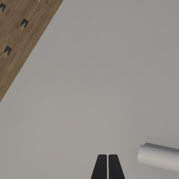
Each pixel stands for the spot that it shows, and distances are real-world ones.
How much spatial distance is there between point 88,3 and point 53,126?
0.530 feet

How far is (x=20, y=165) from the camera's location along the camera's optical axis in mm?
368

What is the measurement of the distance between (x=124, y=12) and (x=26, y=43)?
3.791 feet

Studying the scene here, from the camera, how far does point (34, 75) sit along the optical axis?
368 millimetres

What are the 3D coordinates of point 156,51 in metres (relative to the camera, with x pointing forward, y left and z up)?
(0.315, -0.078, 0.045)

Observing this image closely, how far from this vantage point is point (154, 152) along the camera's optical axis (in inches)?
11.46

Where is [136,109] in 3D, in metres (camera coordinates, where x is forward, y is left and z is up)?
(0.319, -0.054, -0.024)

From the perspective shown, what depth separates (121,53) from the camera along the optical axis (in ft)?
1.08

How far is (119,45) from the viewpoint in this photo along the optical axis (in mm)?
331

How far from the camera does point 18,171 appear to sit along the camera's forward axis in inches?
14.49

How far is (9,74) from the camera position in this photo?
1443mm

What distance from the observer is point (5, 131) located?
37.8 centimetres

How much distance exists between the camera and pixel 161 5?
0.32 metres

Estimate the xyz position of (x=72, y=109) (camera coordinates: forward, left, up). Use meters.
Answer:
(0.347, 0.021, -0.026)
